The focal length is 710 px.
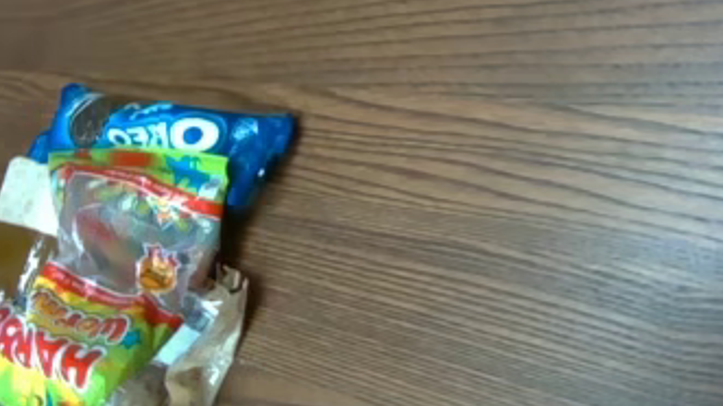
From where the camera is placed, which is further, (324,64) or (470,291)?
(324,64)

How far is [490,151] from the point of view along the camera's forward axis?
34.3 centimetres

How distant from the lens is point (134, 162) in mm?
403

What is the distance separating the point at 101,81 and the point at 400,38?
23.4cm

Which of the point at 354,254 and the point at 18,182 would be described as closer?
the point at 354,254

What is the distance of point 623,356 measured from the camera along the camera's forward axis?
304 millimetres

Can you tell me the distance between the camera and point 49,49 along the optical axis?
53.0cm

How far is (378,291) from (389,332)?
0.022 meters

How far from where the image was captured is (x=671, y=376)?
0.294 metres

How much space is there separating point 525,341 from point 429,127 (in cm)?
11.7

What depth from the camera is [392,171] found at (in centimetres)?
37.1

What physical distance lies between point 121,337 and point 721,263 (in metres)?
0.285

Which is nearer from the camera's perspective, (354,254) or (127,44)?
(354,254)

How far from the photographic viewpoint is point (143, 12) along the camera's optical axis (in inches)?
18.84

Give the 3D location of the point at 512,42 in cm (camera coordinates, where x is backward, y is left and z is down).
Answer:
(-34.0, -7.3, -7.8)

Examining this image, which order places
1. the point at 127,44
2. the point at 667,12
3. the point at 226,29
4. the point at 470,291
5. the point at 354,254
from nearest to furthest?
1. the point at 667,12
2. the point at 470,291
3. the point at 354,254
4. the point at 226,29
5. the point at 127,44

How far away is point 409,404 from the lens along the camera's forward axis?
35.8cm

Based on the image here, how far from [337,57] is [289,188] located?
7.8 centimetres

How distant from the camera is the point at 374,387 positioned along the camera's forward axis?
14.55 inches

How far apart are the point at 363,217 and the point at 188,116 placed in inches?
4.46

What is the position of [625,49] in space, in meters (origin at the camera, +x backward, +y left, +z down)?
(-0.311, -0.119, -0.069)

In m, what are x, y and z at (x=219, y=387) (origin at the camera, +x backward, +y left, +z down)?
(-0.424, 0.083, 0.110)

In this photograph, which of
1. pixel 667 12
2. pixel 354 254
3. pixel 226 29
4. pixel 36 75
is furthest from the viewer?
pixel 36 75
